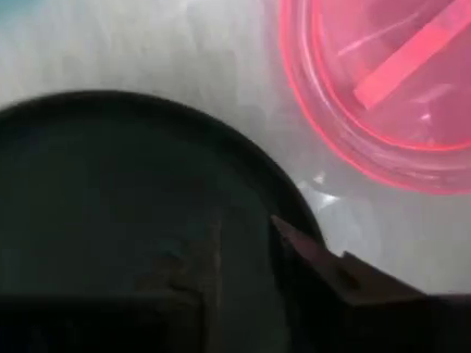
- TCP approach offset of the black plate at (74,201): 4.8 cm
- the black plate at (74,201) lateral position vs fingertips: 7.1 cm to the left
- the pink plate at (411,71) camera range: 15.9 cm
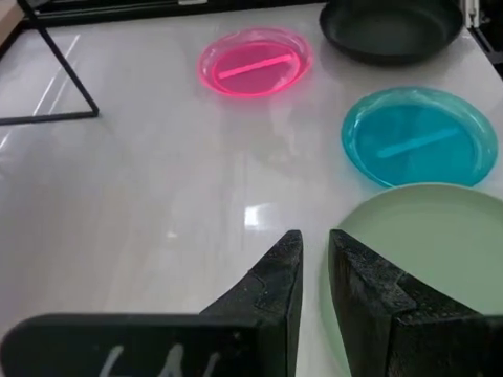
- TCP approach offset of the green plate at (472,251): 15.5 cm
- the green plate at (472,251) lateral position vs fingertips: 14.7 cm to the right
